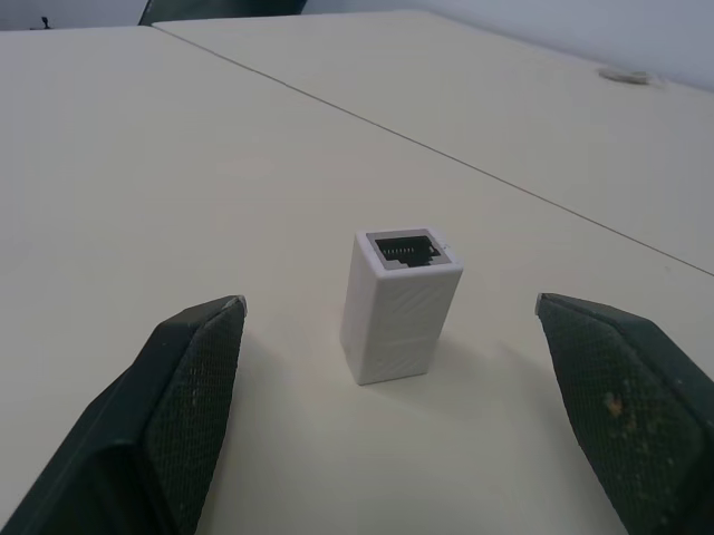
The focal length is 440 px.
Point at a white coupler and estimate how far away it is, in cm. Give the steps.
Pixel: (401, 303)
Edge pixels: (345, 299), (446, 314)
Apparent span = sqrt((446 - 345)**2 + (314 - 299)**2) = 102 px
True span ~ 2.4 cm
Depth = focal length * true span / apparent span = 440 * 2.4 / 102 = 10.4 cm
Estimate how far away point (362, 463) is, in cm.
9.4
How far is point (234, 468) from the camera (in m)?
0.09
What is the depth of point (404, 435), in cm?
10.1
